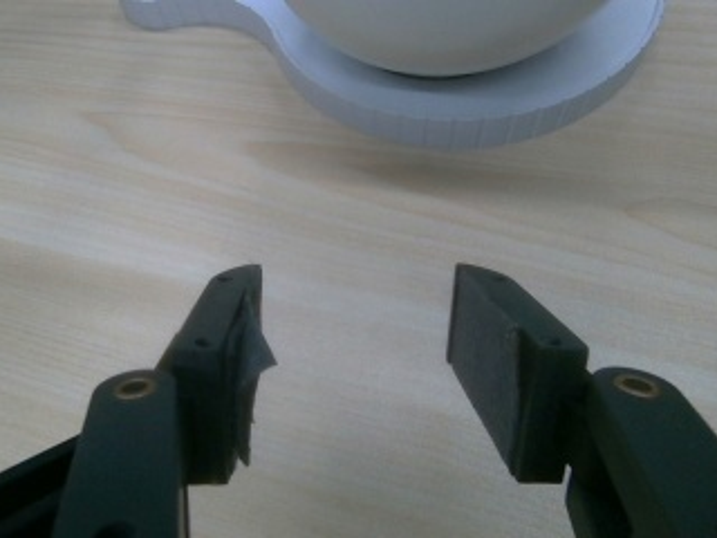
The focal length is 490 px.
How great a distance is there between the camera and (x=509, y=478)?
0.140 metres

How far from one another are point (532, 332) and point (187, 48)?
0.728 ft

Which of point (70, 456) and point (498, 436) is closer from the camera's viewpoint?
point (70, 456)

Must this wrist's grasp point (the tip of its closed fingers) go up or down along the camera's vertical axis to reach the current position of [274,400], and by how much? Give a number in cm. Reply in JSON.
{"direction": "down", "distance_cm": 3.5}

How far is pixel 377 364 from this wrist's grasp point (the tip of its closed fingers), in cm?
5.0

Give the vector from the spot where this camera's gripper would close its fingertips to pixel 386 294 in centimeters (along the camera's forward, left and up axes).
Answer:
(5.4, -1.1, -0.2)

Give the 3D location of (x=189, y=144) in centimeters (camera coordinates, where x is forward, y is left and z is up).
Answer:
(20.2, 7.2, 5.3)

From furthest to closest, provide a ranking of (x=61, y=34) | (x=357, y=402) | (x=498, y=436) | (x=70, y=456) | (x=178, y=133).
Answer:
(x=61, y=34), (x=178, y=133), (x=357, y=402), (x=498, y=436), (x=70, y=456)

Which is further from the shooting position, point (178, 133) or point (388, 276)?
point (178, 133)

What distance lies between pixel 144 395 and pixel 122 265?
131 millimetres

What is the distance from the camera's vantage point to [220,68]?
222 mm

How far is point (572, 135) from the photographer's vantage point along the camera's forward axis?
192 mm

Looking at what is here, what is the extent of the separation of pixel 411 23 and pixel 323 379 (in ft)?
0.363

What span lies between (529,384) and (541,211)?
114 mm

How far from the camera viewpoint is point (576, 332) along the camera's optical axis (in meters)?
0.157

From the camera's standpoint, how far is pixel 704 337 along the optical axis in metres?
0.154

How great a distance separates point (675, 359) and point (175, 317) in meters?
0.158

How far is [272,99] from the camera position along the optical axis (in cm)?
21.1

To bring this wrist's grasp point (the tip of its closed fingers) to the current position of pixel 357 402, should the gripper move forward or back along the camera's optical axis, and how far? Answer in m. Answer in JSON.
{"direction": "forward", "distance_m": 0.038}

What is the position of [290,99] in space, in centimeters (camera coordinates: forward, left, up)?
(21.0, 3.0, 7.4)

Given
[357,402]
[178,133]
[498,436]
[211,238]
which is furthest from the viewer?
[178,133]

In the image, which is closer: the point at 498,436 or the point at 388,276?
the point at 498,436

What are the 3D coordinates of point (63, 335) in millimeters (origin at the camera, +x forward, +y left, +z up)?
(166, 106, -24)

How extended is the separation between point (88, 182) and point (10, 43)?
0.395 ft

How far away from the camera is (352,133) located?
19.9 centimetres

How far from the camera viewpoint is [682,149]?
18.6 centimetres

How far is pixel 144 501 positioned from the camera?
4.7 cm
